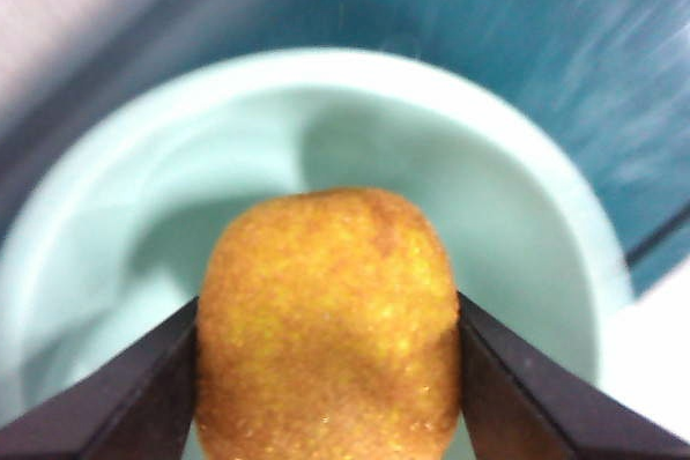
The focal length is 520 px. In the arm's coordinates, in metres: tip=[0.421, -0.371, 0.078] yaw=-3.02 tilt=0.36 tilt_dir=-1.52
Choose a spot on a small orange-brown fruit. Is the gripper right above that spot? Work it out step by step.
Small orange-brown fruit: pixel (331, 327)
Going straight down, the gripper lands at: (333, 309)
Gap right in the image ≈ -0.001 m
Gap up in the image ≈ 0.003 m
Image right, in the arm's axes = (cos(yaw), sin(yaw)) = (cos(-3.02), sin(-3.02)) = (-0.993, -0.121)
Image up, in the arm's axes = (-sin(yaw), cos(yaw)) = (0.121, -0.993)
Move = gap right * image right + gap up * image up = -0.001 * (-0.993, -0.121) + 0.003 * (0.121, -0.993) = (0.001, -0.003) m
Target = tip + move = (0.421, -0.371) + (0.001, -0.003) = (0.422, -0.374) m
Length of the move = sqrt(0.001^2 + (-0.003)^2) = 0.003 m
Lined up (within 0.02 m)? 0.003 < 0.02, so yes
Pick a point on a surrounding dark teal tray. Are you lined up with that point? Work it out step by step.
Surrounding dark teal tray: pixel (598, 34)
Going straight down, the gripper lands at: (333, 309)
Gap right in the image ≈ 0.084 m
Gap up in the image ≈ 0.074 m
Image right, in the arm's axes = (cos(yaw), sin(yaw)) = (cos(-3.02), sin(-3.02)) = (-0.993, -0.121)
Image up, in the arm's axes = (-sin(yaw), cos(yaw)) = (0.121, -0.993)
Move = gap right * image right + gap up * image up = 0.084 * (-0.993, -0.121) + 0.074 * (0.121, -0.993) = (-0.074, -0.084) m
Target = tip + move = (0.421, -0.371) + (-0.074, -0.084) = (0.347, -0.455) m
Length of the move = sqrt((-0.074)^2 + (-0.084)^2) = 0.112 m
Lined up (within 0.02 m)? 0.112 >= 0.02, so no
